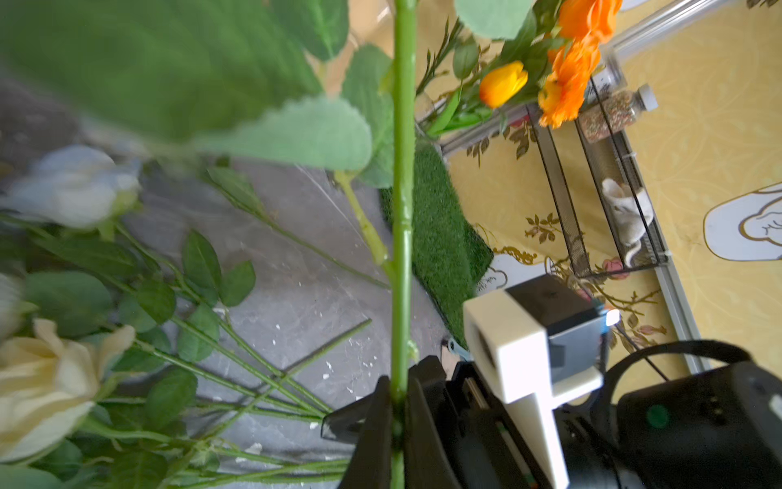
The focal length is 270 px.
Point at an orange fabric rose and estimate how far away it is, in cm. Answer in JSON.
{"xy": [560, 97], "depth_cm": 28.5}
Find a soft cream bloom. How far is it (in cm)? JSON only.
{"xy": [74, 189], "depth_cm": 20.4}
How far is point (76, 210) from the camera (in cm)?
20.7
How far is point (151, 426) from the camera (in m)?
0.224
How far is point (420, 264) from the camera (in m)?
0.592
